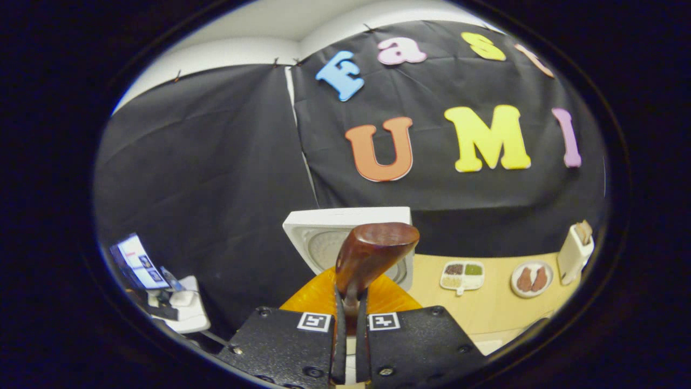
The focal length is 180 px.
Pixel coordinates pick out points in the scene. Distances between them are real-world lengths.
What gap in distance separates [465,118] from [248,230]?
4.173 ft

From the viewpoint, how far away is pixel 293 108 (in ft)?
2.62

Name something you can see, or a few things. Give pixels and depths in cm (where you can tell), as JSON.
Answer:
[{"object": "round plate", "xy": [531, 278]}, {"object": "open lid", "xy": [324, 235]}, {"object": "small white box", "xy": [575, 251]}, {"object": "small divided tray", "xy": [461, 274], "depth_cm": 43.6}]

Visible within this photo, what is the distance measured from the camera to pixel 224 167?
79.4cm

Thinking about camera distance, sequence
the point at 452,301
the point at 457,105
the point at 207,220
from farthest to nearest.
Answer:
the point at 207,220, the point at 457,105, the point at 452,301

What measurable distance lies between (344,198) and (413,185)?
1.105 feet

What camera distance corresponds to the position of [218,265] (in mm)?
779

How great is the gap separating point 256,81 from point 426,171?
116.1 centimetres

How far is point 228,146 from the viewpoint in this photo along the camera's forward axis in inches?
30.98

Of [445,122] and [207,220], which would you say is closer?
[445,122]

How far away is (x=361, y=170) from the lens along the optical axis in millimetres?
784

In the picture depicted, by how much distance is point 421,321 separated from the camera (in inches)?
2.15

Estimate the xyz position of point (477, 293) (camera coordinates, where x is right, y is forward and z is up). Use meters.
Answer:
(0.398, 0.335, -0.329)

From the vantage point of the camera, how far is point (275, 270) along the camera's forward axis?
1021 millimetres

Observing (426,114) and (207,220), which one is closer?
(426,114)

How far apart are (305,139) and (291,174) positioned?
222 mm

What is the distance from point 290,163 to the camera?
2.848 feet

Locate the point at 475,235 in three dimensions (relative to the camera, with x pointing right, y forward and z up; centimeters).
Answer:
(54.8, 57.6, -17.9)
